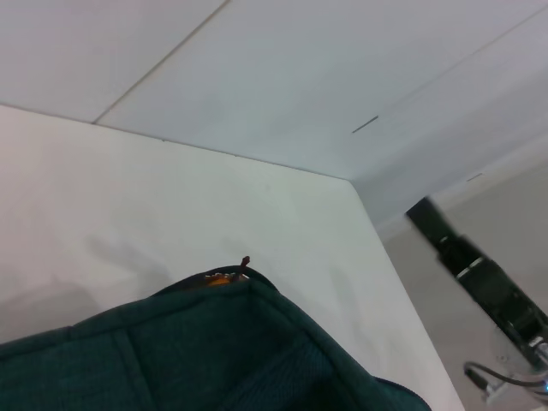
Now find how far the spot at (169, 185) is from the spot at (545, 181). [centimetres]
Approximately 127.3 centimetres
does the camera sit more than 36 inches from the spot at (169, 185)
No
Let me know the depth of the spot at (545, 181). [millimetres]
Approximately 1464 millimetres
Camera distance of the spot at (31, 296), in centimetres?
Approximately 35.4 centimetres
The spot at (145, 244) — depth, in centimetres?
Approximately 46.4 centimetres
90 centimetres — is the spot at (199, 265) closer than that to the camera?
Yes
